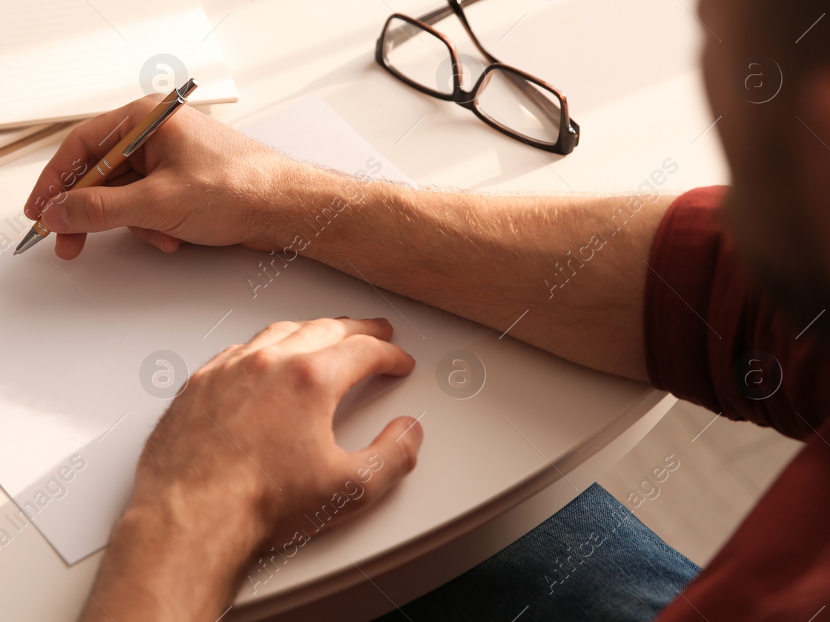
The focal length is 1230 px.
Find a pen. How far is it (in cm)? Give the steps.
Pixel: (120, 154)
Edges: (15, 254), (193, 81)
Apparent size = √((193 - 15)² + (254 - 81)²) = 248 px
Real size ≈ 13.0 cm
Distance = focal length × real size / apparent size = 1230 × 13.0 / 248 = 64.5 cm
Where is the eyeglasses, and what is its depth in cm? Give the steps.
Pixel: (488, 89)
Edges: (389, 18), (579, 141)
Apparent size = √((579 - 389)² + (141 - 18)²) = 226 px
Real size ≈ 13.4 cm
Distance = focal length × real size / apparent size = 1230 × 13.4 / 226 = 72.9 cm
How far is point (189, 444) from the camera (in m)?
0.558
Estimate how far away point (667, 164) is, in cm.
69.2
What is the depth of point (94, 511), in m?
0.551
